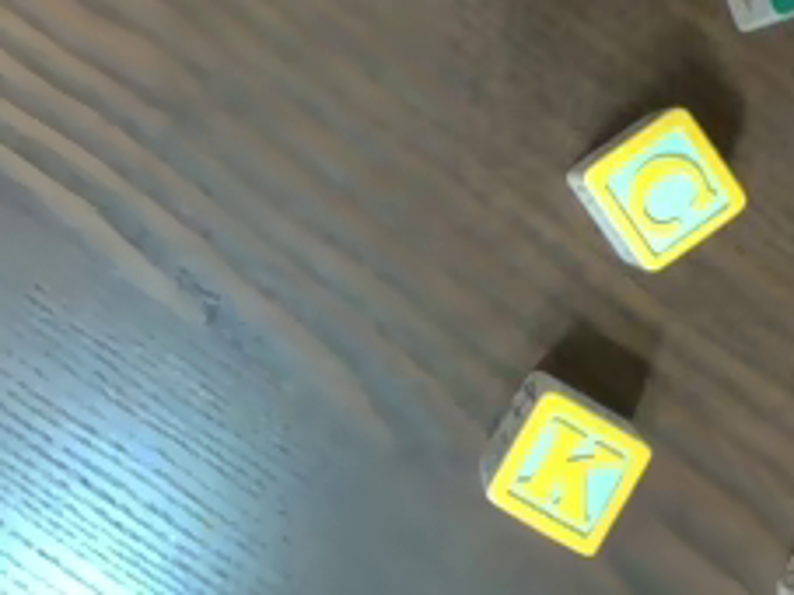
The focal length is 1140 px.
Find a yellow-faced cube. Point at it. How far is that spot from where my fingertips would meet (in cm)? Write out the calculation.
Where the fingertips would meet: at (454, 573), depth ≈ 9.5 cm
Yellow-faced cube: at (652, 183), depth ≈ 27.3 cm
Forward = object depth − fingertip depth = 27.3 − 9.5 = 17.8 cm
Right of the fingertips ≈ 4.6 cm
Down from the fingertips ≈ -3.1 cm
Total distance = √(forward² + right² + down²) = √(17.8² + 4.6² + (-3.1)²) = 18.6 cm
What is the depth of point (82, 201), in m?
0.29
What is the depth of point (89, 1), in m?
0.30
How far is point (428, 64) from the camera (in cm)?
30.1
